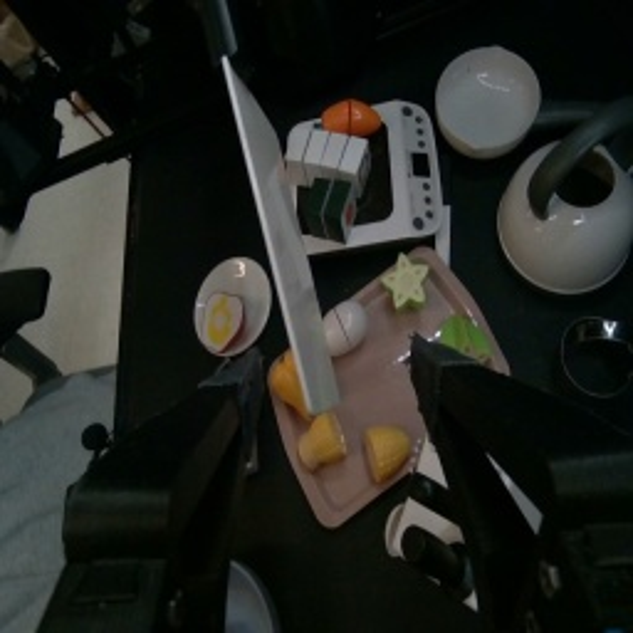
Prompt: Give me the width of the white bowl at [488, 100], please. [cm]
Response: I'd estimate 11.3 cm.

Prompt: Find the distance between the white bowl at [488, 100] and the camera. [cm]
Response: The white bowl at [488, 100] sits about 46.0 cm away.

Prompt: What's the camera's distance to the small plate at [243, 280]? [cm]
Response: It's roughly 47.9 cm from the lens.

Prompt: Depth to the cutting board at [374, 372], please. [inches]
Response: Estimated at 16.0 in.

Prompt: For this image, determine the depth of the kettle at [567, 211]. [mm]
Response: Close to 349 mm.

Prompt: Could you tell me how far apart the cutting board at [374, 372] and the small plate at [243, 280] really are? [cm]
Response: 18.4 cm

